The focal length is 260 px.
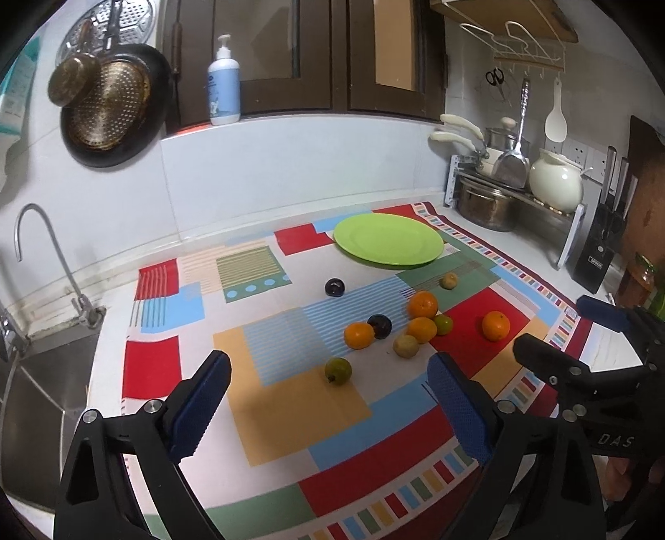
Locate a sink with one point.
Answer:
[27,375]

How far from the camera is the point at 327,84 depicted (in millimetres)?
474

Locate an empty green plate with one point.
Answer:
(389,244)

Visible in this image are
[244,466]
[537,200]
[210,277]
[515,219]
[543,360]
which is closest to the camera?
[543,360]

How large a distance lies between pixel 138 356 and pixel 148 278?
0.627ft

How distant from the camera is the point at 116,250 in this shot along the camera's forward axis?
1.226 feet

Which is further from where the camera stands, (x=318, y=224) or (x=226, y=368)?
(x=318, y=224)

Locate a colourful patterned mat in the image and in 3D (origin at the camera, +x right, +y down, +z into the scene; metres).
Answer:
[290, 412], at (-0.040, 0.139, 0.220)

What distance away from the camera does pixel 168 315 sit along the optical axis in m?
0.328

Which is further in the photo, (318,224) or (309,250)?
(318,224)

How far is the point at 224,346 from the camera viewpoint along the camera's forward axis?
28.7 cm

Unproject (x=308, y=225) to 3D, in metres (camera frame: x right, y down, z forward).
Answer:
(-0.052, -0.094, 0.537)

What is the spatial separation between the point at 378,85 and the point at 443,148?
26.0 centimetres

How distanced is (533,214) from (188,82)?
0.969 meters

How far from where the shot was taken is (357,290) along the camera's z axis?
1.257 feet

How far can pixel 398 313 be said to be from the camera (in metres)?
0.340

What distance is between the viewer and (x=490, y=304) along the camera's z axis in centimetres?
35.1

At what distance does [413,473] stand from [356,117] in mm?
602

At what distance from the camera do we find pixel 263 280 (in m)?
0.406

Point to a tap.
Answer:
[85,309]

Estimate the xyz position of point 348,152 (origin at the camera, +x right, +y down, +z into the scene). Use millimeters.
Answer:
(37, -258, 523)
